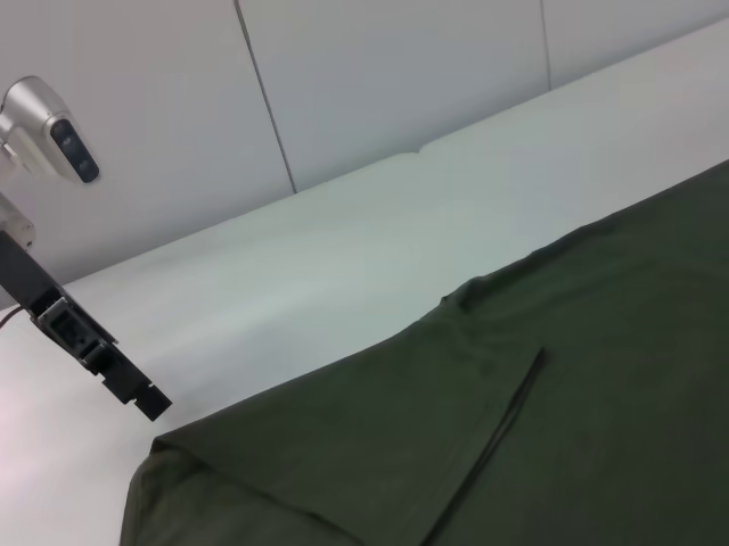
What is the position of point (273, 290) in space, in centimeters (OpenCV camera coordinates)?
(-8.9, 1.5, 63.0)

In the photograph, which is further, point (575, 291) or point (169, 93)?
point (169, 93)

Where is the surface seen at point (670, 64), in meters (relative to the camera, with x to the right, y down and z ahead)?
(0.387, -0.273, 0.902)

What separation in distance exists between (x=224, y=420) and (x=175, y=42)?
1.459 ft

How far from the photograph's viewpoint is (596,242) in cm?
56.1

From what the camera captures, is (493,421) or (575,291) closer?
(493,421)

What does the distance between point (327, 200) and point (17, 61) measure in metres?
0.34

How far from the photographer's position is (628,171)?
0.67m

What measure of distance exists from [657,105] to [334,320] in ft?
1.60

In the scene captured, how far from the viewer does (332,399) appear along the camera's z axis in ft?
1.52

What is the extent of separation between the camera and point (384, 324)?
1.750ft

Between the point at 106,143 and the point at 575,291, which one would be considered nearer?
the point at 575,291

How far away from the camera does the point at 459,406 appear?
42.9 cm

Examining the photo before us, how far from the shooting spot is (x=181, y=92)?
75.4 centimetres

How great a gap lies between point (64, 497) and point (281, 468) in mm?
152

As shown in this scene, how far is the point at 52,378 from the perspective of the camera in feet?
1.94

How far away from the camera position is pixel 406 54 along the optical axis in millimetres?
836
